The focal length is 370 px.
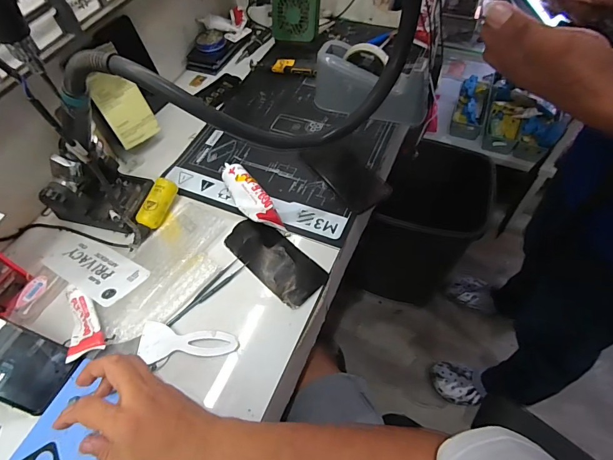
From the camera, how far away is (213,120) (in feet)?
1.26

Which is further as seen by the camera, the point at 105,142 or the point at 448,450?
the point at 105,142

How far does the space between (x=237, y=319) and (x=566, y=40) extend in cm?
88.7

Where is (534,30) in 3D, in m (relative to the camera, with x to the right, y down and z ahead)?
(0.189, -0.165, 0.309)

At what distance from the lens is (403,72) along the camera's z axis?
26.09 inches

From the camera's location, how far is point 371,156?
642 millimetres

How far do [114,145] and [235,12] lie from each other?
1.431ft

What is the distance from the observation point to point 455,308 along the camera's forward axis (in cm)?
123.4

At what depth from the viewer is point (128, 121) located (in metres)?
0.64

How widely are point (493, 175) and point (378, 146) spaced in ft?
1.50

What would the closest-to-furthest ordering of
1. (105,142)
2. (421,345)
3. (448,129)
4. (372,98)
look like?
1. (372,98)
2. (105,142)
3. (421,345)
4. (448,129)

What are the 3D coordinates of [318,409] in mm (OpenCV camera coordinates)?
(20, 303, 631)

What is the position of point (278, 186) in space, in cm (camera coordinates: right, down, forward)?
(-4.6, -7.2, 61.4)

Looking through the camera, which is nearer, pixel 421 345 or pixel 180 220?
pixel 180 220

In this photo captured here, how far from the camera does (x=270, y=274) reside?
20.80 inches

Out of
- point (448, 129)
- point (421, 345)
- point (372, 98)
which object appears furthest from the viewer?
point (448, 129)

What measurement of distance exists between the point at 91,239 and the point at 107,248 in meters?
0.04

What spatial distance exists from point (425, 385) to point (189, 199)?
3.009 feet

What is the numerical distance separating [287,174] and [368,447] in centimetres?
41.9

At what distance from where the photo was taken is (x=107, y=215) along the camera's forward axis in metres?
0.58

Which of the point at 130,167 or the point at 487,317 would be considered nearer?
the point at 130,167

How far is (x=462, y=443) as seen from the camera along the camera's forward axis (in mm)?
331

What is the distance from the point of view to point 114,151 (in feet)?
2.14
